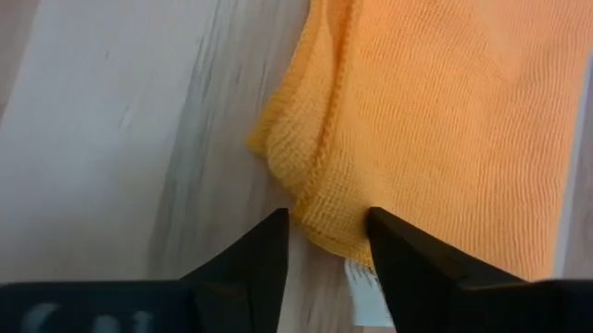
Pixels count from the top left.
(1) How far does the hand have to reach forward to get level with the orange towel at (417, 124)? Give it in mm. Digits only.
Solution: 27
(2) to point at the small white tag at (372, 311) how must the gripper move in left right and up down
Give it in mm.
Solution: 19 right, 38 down
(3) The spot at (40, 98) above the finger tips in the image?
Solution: yes
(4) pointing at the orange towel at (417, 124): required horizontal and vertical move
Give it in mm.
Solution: 39 right, 31 up
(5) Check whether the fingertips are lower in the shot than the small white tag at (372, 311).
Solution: no
